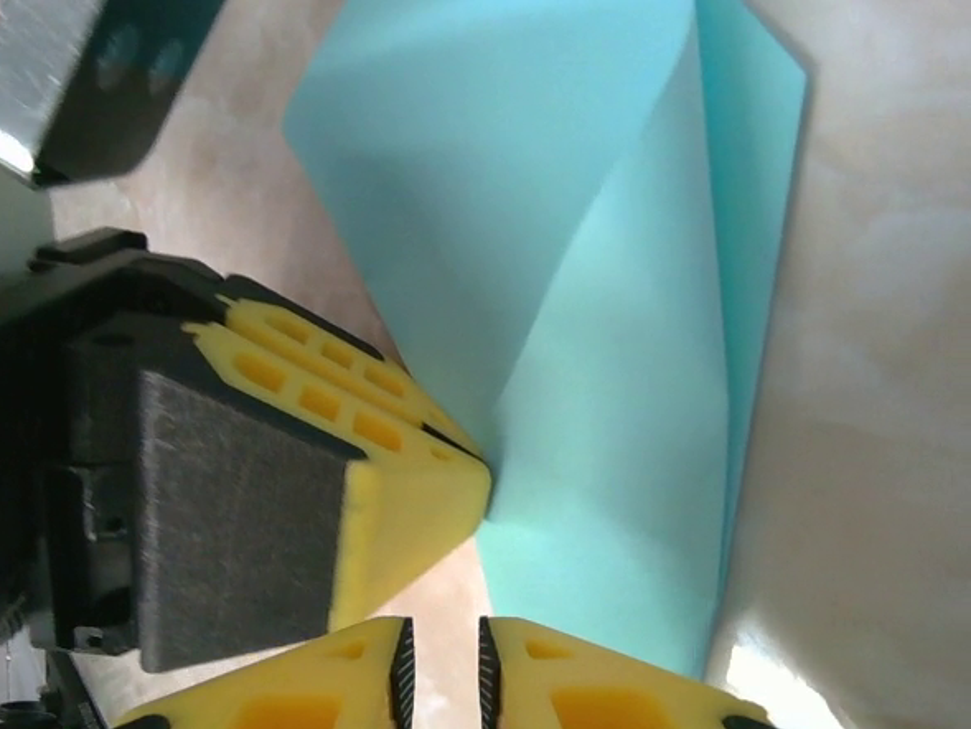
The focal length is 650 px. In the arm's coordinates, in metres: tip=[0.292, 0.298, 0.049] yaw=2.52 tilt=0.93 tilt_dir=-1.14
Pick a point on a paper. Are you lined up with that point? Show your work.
Paper: pixel (515, 164)
Spot straight below the gripper: (603, 590)
Gap right in the image ~ -0.020 m
Gap up in the image ~ 0.081 m
Image right, in the arm's axes = (cos(yaw), sin(yaw)) = (cos(2.52), sin(2.52)) = (-0.813, 0.582)
Image up, in the arm's axes = (-sin(yaw), cos(yaw)) = (-0.582, -0.813)
Move = gap right * image right + gap up * image up = -0.020 * (-0.813, 0.582) + 0.081 * (-0.582, -0.813) = (-0.031, -0.077) m
Goal = tip + move = (0.292, 0.298) + (-0.031, -0.077) = (0.261, 0.221) m
Length of the move = sqrt((-0.031)**2 + (-0.077)**2) = 0.083 m
Lined up (within 0.02 m)? 0.083 >= 0.02, so no
